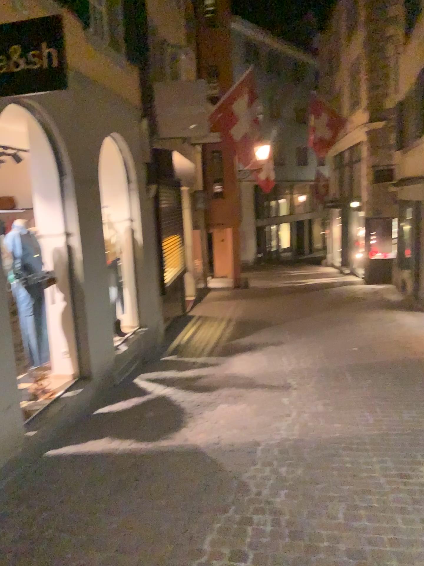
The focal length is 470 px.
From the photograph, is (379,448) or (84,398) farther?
(84,398)

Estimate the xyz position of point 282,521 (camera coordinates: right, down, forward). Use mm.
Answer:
(411, 1406, 2707)

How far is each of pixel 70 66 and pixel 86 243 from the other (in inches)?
69.4

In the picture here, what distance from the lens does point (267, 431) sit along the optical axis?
3984mm

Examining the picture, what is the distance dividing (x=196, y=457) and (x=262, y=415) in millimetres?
974

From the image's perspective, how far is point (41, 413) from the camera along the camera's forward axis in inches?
155

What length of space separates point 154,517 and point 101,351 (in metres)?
2.41

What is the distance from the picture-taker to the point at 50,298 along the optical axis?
174 inches

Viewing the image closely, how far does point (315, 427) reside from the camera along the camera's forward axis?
159 inches

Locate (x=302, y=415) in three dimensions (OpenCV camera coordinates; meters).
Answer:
(0.83, 1.26, 4.29)

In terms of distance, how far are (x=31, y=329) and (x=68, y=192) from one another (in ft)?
4.42

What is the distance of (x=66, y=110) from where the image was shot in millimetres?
4469

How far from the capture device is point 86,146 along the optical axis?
475 cm

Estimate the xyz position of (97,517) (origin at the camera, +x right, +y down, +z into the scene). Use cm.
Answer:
(-68, 143, 281)

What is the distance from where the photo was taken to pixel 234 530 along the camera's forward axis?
2.64m

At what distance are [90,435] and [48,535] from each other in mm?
1334

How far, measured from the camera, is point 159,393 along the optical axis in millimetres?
4957

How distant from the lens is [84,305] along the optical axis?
4734 millimetres

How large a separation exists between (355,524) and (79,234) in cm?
341

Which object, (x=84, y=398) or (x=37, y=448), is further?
(x=84, y=398)
